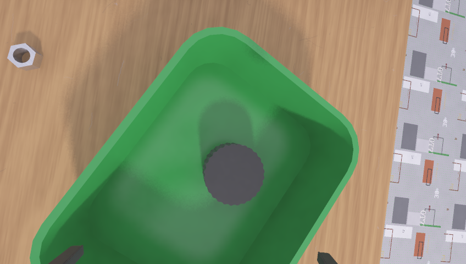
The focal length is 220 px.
up-down alignment to the nut, tool frame: up by 0.11 meters
remaining end effector advance to the cap: 0.10 meters
sideways offset of the bin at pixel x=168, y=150 from fingertips: left by 0.05 meters
required lateral move for the cap: right
L/R of the nut w.r.t. gripper: left
range to the spot at pixel x=8, y=245 from gripper tips: 0.21 meters
the spot at pixel x=95, y=26 left-right relation to gripper: left
